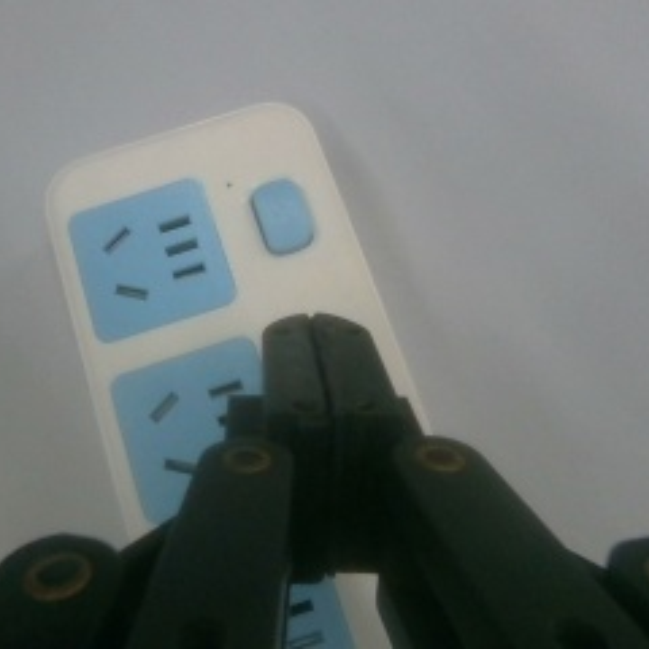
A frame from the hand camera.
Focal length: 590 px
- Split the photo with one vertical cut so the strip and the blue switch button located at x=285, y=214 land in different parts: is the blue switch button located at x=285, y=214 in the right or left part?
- right
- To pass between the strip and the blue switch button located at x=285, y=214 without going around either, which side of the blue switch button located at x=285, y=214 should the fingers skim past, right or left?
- left
